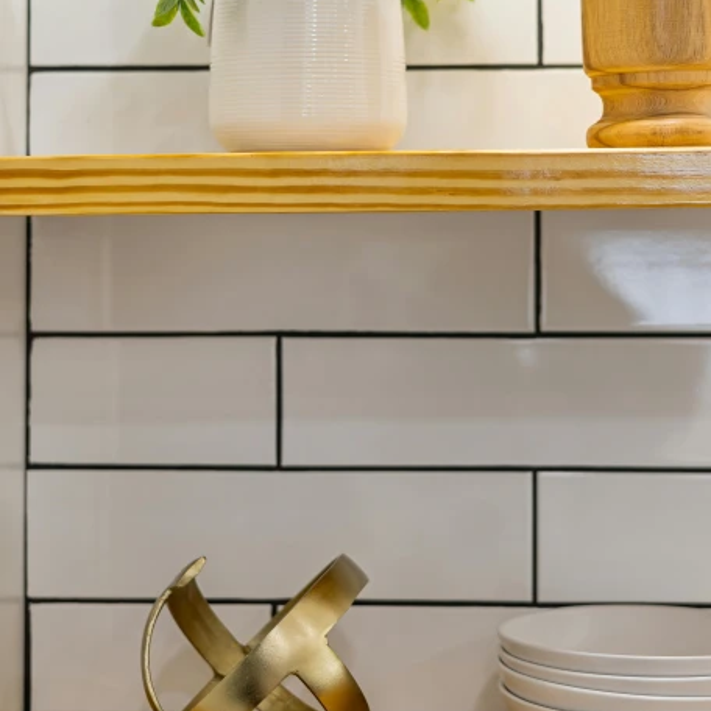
### How far does the camera sit from the wooden mortar at (665, 17)?
Roughly 101 cm from the viewpoint.

### Compute the depth of the white ceramic pot at (307, 66) in camera coordinates.
The white ceramic pot at (307, 66) sits about 100 cm away.

### How far off is the white tile at (544, 404) from the wooden mortar at (665, 17)?
It comes to 26 cm.

### How far is the gold metal knot ornament at (264, 668) from me, looking through this camera?
100 cm.

